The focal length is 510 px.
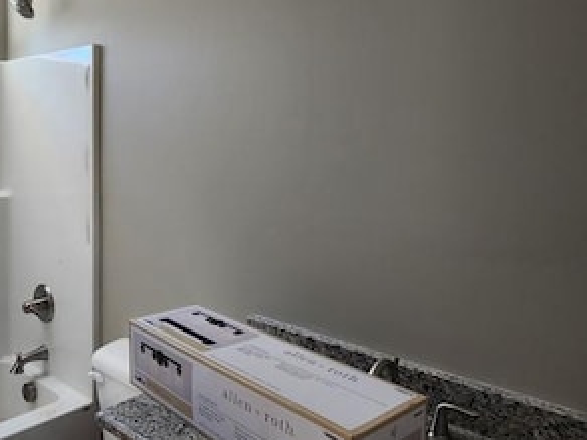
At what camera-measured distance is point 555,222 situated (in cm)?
114

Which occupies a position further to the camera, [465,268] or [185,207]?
[185,207]

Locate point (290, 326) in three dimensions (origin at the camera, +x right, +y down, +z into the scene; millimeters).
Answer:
(-29, 294, 1482)

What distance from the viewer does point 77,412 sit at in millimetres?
1916

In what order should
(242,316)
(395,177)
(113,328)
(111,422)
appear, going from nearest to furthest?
1. (111,422)
2. (395,177)
3. (242,316)
4. (113,328)

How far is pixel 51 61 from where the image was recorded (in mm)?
2007

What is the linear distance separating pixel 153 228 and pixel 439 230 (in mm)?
960

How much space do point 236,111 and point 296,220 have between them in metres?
0.38

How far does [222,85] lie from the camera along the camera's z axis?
1.54 metres

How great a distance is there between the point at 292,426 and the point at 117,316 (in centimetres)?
125

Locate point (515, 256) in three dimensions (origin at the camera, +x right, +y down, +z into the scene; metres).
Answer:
(0.43, 0.07, 1.19)

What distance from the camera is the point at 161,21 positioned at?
5.40 ft

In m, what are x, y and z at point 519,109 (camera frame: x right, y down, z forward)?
(0.43, -0.23, 1.15)

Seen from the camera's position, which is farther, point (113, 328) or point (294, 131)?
point (113, 328)

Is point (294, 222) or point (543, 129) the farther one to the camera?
point (294, 222)

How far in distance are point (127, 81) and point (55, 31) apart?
57 cm

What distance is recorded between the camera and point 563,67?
1103 mm

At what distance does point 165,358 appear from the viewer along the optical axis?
1111mm

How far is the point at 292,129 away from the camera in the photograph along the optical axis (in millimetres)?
1425

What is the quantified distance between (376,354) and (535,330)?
0.34 m

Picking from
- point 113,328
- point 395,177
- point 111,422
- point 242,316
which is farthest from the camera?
point 113,328

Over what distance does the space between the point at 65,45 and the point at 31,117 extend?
1.29 ft

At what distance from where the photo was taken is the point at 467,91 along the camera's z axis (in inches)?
47.1
